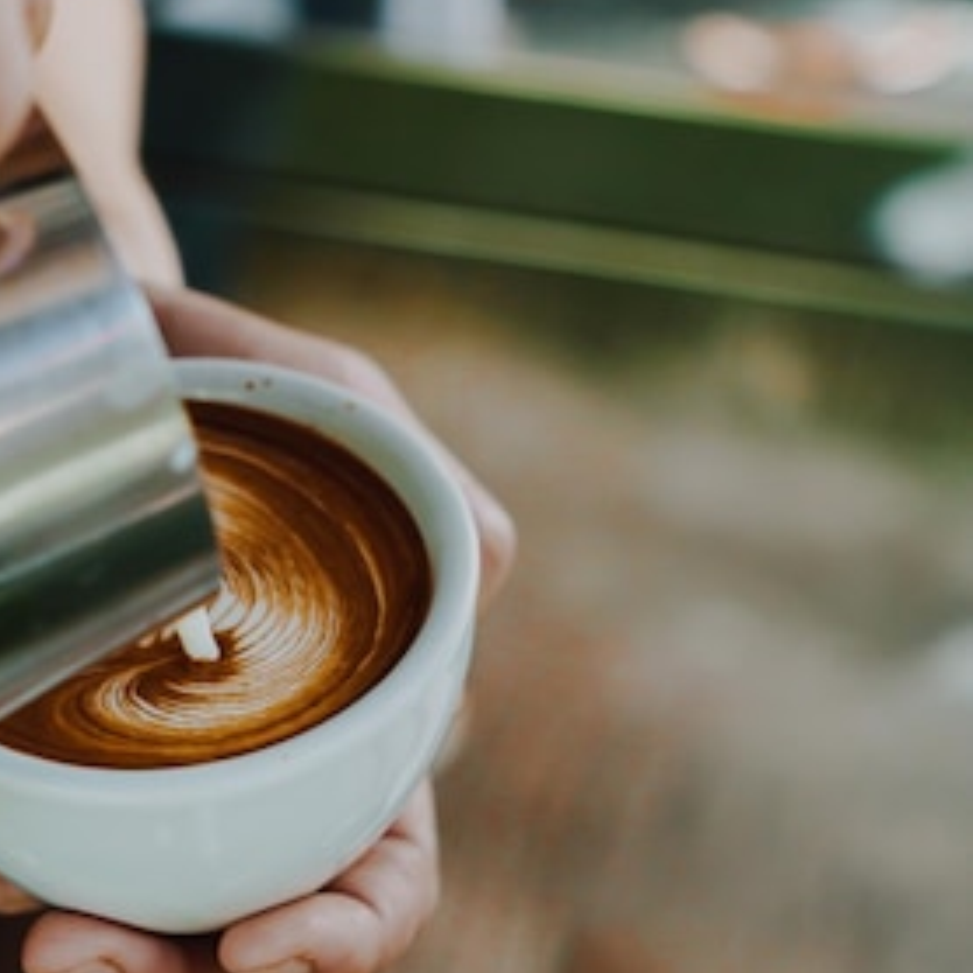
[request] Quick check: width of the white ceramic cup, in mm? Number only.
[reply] 90
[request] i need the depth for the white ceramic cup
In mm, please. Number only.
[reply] 463
